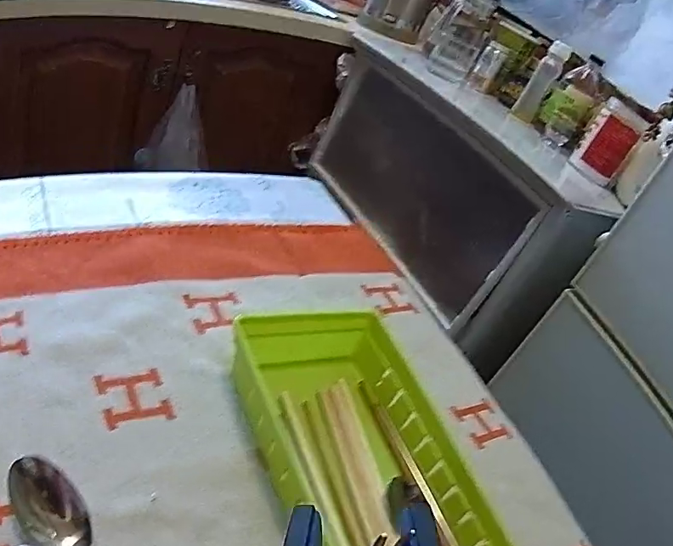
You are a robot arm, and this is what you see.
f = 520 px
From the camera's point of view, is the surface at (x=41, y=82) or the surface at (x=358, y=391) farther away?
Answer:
The surface at (x=41, y=82)
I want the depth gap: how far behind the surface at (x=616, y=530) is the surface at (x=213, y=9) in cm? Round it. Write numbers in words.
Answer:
Twenty-eight centimetres
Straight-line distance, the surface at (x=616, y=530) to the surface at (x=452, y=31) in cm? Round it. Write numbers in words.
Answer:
One hundred centimetres
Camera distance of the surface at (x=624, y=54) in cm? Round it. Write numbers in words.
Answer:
Ninety-one centimetres
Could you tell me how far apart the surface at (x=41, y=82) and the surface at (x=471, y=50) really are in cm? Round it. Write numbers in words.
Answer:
Eighty-four centimetres
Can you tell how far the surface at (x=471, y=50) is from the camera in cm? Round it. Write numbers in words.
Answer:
One hundred two centimetres
